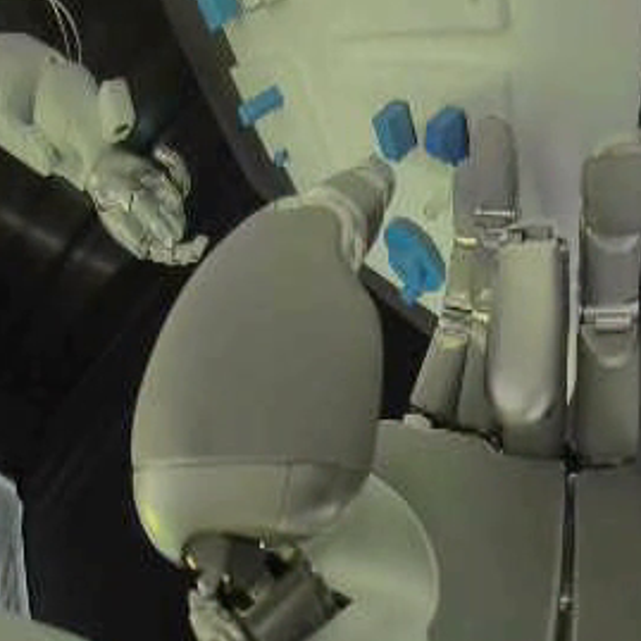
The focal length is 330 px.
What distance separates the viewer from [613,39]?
0.180 feet

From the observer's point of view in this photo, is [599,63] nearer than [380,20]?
Yes

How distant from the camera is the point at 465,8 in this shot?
0.09m

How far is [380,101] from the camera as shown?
0.16 meters

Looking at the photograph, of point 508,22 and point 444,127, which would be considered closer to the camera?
point 508,22

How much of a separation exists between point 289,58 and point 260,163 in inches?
10.11

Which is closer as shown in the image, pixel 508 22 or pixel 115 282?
pixel 508 22

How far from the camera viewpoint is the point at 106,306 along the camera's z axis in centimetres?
99.6

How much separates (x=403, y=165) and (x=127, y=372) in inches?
41.49

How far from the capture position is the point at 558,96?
3.26 inches

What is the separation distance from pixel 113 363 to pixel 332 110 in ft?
3.46

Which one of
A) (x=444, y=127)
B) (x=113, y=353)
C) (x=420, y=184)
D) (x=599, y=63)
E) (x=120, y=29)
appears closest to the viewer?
(x=599, y=63)

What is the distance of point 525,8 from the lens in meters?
0.07

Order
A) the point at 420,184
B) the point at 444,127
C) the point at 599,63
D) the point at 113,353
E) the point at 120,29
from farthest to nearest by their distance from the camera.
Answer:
the point at 113,353
the point at 120,29
the point at 420,184
the point at 444,127
the point at 599,63

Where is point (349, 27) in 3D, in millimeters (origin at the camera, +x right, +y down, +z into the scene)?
(10, -121, 141)

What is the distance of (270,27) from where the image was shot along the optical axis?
202 mm

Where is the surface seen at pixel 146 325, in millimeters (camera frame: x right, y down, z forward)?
(-554, 30, 989)

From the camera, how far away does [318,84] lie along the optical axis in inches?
7.88

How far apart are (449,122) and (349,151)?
0.371ft

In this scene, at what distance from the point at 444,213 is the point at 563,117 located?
96 mm

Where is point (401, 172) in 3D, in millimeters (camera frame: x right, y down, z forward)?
(49, -73, 188)

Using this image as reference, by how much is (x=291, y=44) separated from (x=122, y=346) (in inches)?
40.51

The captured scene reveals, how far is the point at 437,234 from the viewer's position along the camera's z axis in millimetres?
204
